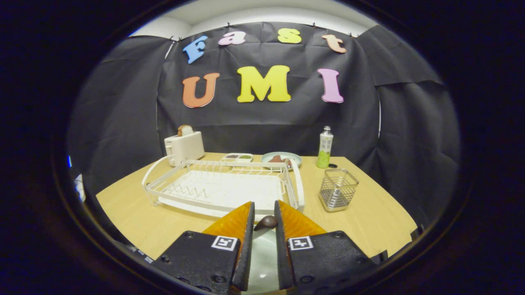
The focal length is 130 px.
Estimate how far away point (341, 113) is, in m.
0.743
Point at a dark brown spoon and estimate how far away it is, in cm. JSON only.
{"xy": [266, 222], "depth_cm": 10.2}
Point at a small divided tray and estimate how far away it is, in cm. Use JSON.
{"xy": [237, 157], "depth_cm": 68.1}
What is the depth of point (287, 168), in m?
0.393
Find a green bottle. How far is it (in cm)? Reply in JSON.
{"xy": [325, 147], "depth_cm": 53.2}
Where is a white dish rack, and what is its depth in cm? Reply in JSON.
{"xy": [221, 184], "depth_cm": 39.5}
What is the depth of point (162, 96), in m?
0.708
